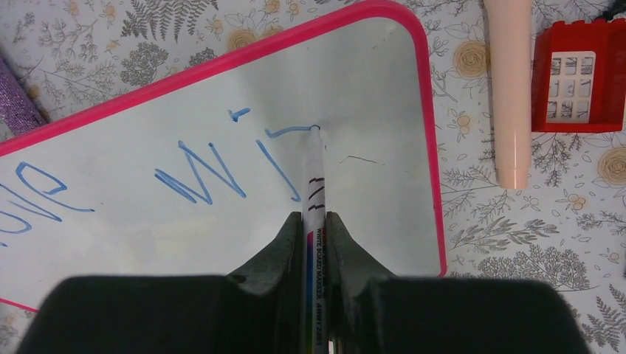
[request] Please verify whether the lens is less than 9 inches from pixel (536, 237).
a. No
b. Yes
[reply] a. No
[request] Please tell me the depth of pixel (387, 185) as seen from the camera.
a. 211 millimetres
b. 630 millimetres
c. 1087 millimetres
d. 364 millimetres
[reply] a. 211 millimetres
